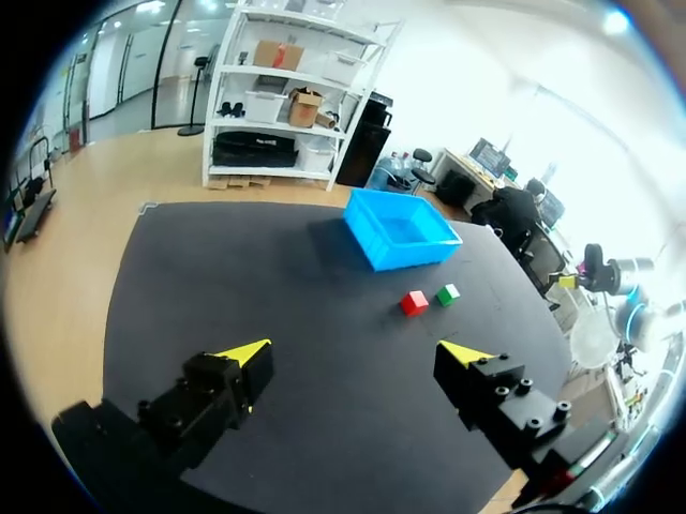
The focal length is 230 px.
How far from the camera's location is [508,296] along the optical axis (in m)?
0.543

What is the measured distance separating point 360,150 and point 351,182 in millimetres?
358

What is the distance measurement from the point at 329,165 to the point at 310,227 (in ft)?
5.481

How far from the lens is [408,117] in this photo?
2.034 m

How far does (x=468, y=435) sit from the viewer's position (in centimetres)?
23.4

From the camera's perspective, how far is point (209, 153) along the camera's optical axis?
1.314m

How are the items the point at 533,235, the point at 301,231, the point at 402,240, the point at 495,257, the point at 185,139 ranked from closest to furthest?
the point at 301,231 < the point at 402,240 < the point at 495,257 < the point at 533,235 < the point at 185,139

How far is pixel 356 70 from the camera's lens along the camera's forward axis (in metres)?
1.189

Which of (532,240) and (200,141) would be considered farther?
(200,141)

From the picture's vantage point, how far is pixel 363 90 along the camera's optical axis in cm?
147.3

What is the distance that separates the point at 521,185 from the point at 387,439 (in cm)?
361.1

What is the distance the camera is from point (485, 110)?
214.9 centimetres

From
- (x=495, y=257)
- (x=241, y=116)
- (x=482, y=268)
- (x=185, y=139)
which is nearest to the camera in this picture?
(x=482, y=268)

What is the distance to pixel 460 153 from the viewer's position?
2.563 metres

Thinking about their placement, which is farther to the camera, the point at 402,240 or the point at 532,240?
the point at 532,240

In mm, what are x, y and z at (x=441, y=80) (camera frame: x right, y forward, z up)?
(986, 1774, 2033)

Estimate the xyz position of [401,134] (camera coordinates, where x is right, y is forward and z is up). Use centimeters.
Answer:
(53.2, 216.4, 140.8)

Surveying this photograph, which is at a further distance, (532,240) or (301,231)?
(532,240)

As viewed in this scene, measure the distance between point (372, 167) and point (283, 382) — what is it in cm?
218.6

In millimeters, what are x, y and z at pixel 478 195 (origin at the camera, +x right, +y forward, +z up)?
(1776, 2745, 945)

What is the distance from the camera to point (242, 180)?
1564 millimetres

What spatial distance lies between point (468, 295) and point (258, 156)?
172.8cm

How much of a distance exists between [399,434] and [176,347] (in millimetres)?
296
